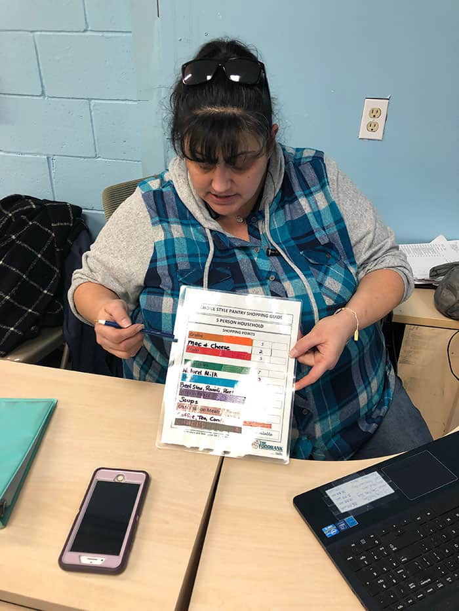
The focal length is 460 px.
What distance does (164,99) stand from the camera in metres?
1.60

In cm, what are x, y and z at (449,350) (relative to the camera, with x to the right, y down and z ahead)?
(68, 14, 142)

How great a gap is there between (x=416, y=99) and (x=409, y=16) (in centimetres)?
25

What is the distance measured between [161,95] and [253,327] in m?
1.17

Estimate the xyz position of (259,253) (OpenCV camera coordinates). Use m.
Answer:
(0.07, -0.11, 1.00)

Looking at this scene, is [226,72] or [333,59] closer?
[226,72]

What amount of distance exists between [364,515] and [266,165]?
2.32 ft

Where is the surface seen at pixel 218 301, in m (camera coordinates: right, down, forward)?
(-0.02, -0.01, 0.81)

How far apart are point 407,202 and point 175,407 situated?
4.36 feet

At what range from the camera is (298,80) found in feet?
5.22

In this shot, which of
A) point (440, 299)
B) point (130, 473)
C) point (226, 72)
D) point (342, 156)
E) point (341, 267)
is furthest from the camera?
point (342, 156)

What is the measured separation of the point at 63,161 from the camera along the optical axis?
176cm

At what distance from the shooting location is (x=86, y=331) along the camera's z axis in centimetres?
149

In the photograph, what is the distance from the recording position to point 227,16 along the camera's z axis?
1.52m

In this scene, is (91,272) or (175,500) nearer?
(175,500)

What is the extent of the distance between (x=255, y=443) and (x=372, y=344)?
473 mm

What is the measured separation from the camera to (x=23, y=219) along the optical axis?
1.47 metres

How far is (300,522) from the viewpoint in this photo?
69 cm

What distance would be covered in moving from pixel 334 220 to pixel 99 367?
95 cm

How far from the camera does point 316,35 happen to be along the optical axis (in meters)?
1.51

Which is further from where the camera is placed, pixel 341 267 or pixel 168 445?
pixel 341 267

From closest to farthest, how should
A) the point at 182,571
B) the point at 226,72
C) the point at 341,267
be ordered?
1. the point at 182,571
2. the point at 226,72
3. the point at 341,267

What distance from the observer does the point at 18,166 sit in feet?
5.91
